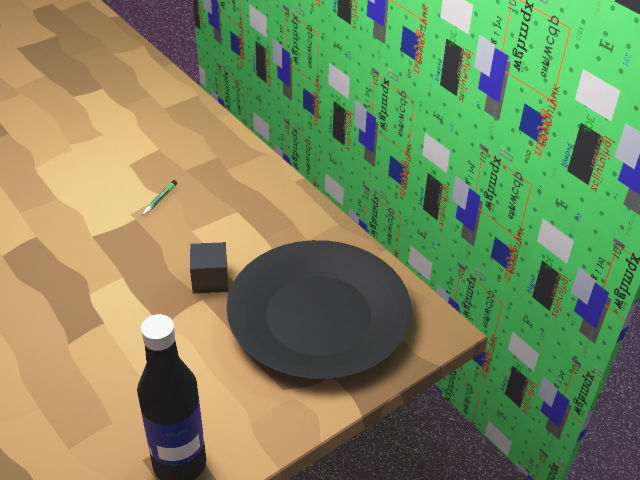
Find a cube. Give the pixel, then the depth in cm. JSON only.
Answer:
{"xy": [208, 267], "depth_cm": 113.3}

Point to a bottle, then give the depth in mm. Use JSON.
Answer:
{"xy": [170, 405], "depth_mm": 861}

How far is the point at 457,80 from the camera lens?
1487 mm

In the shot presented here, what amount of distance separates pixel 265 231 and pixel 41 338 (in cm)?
33.9

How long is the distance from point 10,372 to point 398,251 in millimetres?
983

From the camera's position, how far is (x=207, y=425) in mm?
1015

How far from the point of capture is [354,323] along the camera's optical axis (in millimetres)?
1127

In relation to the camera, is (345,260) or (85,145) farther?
(85,145)

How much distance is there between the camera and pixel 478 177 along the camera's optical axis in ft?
5.08

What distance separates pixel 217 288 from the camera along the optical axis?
1.16 meters

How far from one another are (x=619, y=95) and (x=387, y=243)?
754 millimetres

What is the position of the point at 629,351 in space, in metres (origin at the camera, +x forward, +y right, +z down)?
(2.077, 0.733, 0.264)

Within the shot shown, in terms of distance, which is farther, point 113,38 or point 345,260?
point 113,38

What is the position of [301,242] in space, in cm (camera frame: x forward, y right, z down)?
(120.4, -2.5, 0.3)

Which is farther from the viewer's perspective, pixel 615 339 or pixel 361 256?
pixel 615 339

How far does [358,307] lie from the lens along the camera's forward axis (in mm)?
1147

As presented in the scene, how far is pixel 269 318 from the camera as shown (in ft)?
3.71

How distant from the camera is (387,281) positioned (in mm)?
1163

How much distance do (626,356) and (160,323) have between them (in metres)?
1.53
